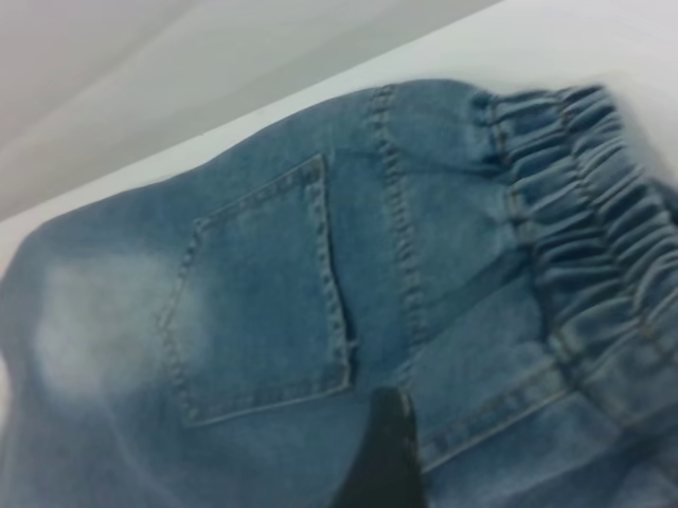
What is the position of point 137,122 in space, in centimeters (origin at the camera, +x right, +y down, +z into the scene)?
(-16.4, -11.7, 54.4)

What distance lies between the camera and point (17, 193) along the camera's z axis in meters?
0.68

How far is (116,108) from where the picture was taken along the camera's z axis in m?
0.53

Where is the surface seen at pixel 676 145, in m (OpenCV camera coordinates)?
(0.137, -0.046, 0.259)

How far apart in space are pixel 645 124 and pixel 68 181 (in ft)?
1.81

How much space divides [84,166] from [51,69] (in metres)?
0.15

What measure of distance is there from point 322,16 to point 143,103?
17.8 centimetres

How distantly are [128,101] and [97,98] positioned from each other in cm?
2.4

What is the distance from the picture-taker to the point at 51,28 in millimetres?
441

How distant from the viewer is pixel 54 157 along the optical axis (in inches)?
23.91

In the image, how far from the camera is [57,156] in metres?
0.60

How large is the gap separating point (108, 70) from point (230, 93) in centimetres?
9.0

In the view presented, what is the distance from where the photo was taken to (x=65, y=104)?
52.6 centimetres

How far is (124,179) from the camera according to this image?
1.636 ft

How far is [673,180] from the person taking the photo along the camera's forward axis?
254 millimetres

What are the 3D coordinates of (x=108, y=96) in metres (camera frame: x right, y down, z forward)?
(-0.177, -0.130, 0.512)

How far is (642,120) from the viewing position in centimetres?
26.7
